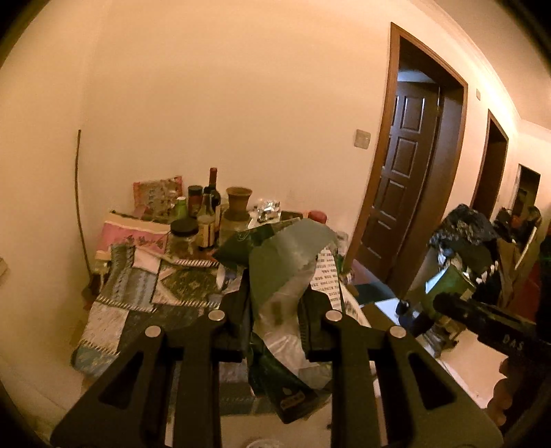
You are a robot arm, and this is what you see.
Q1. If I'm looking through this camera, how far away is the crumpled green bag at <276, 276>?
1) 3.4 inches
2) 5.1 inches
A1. 1

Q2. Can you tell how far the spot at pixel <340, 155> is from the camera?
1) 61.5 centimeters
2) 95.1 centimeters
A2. 2

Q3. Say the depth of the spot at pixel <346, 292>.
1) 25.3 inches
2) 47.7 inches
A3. 1

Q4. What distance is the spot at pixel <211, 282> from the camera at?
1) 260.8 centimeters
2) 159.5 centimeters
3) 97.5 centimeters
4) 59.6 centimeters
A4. 4

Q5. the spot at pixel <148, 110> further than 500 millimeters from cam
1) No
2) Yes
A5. 2

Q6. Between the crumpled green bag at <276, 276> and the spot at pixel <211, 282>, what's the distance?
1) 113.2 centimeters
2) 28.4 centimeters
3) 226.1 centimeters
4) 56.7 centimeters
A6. 4

